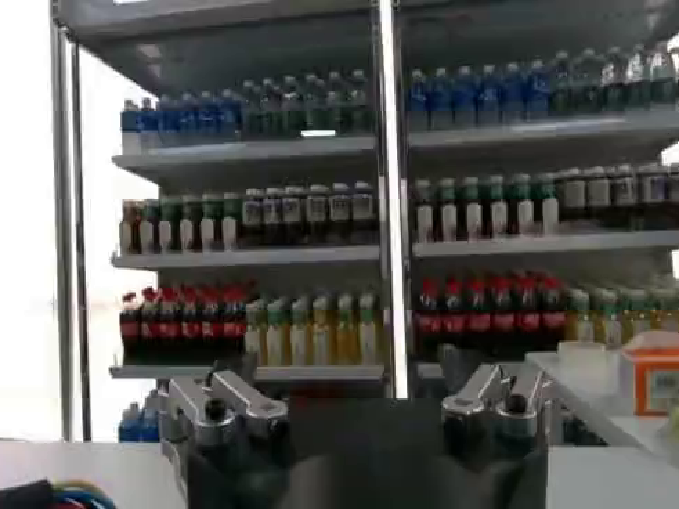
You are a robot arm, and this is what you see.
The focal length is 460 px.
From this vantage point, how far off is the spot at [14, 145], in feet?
7
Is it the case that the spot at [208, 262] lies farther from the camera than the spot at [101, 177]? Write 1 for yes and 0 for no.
0
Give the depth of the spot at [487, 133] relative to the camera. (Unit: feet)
5
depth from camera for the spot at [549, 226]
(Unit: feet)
4
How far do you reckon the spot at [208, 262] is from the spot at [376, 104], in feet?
2
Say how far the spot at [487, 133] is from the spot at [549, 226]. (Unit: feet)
1
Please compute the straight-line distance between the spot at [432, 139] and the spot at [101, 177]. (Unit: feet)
5
